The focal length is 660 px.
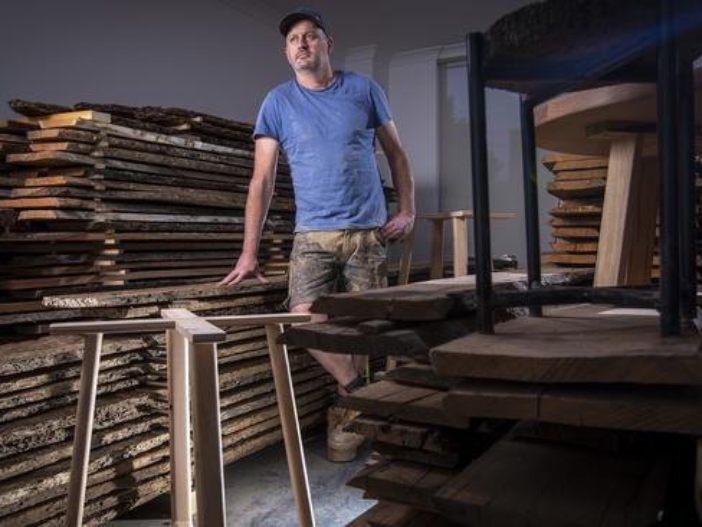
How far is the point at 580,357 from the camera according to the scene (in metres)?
0.98

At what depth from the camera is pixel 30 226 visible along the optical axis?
353 cm

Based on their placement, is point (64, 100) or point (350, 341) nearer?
point (350, 341)

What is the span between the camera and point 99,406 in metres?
2.92

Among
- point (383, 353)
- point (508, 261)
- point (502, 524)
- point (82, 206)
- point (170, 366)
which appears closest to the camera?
point (502, 524)

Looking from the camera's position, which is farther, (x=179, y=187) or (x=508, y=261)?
(x=508, y=261)

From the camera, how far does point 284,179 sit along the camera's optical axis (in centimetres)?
514

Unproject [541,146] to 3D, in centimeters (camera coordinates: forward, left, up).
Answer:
(273, -77, 48)

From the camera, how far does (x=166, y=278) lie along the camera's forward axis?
4.11 m

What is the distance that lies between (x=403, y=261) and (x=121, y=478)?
2.96 metres

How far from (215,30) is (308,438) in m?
3.78

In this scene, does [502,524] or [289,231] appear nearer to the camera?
[502,524]

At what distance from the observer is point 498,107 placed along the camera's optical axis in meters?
7.88

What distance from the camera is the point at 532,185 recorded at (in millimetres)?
1762

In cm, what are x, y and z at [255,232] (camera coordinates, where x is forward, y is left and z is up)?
(371, 54, 17)

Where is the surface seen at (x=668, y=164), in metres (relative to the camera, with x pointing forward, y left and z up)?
(1.13, -0.53, 0.16)

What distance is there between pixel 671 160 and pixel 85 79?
14.7 ft

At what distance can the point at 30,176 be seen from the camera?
3486 mm

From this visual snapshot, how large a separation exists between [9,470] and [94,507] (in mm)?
454

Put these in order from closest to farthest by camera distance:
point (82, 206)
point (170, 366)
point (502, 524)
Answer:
point (502, 524), point (170, 366), point (82, 206)

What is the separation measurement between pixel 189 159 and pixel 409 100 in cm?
471

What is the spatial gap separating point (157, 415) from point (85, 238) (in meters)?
1.03

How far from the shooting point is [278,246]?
4.98 meters
